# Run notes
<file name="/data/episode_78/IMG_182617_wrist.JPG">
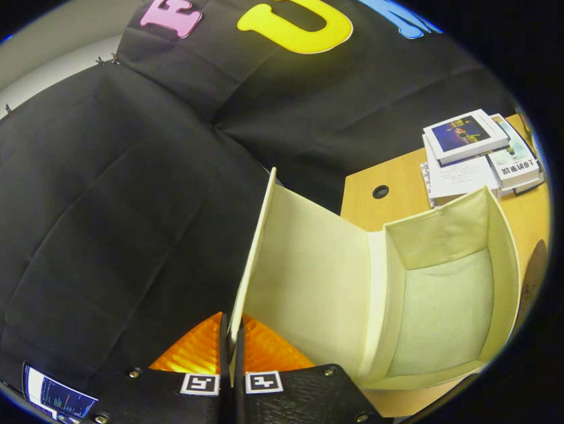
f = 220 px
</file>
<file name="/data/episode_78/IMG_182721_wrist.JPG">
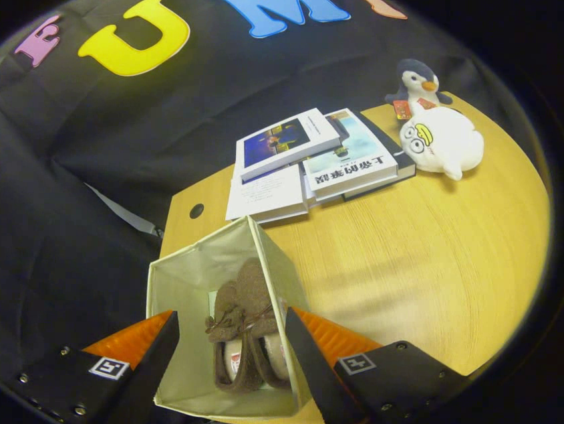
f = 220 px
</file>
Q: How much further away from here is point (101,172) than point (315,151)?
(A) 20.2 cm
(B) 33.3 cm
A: (A) 20.2 cm
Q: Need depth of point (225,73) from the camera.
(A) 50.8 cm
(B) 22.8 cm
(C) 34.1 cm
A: (A) 50.8 cm
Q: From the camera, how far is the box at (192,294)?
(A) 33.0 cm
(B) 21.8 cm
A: (A) 33.0 cm
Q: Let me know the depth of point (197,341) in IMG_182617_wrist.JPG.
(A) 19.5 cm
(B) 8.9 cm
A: (B) 8.9 cm
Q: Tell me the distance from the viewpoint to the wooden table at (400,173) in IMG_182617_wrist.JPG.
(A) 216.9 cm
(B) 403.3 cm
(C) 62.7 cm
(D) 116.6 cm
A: (C) 62.7 cm
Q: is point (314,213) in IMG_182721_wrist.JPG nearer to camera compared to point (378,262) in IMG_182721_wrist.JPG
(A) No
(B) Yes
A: (A) No
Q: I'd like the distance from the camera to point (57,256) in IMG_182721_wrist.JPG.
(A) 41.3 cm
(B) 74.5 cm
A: (A) 41.3 cm
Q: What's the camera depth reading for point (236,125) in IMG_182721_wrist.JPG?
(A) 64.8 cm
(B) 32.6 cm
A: (A) 64.8 cm
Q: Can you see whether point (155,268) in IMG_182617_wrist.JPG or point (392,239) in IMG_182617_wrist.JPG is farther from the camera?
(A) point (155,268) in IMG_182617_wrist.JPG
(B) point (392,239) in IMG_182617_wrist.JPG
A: (A) point (155,268) in IMG_182617_wrist.JPG
